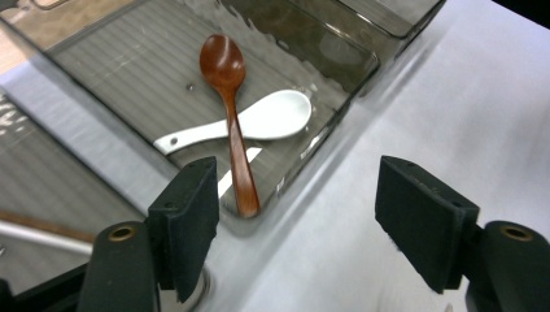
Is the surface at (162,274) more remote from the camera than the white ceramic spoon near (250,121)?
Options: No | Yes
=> No
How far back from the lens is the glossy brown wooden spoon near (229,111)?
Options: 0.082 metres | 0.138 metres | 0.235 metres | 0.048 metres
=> 0.235 metres
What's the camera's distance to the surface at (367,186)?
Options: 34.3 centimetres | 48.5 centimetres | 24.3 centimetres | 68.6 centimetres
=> 24.3 centimetres
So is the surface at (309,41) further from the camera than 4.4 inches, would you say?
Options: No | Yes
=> Yes
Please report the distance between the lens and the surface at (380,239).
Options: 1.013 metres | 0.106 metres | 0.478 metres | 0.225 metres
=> 0.225 metres
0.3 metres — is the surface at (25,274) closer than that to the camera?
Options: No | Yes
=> Yes
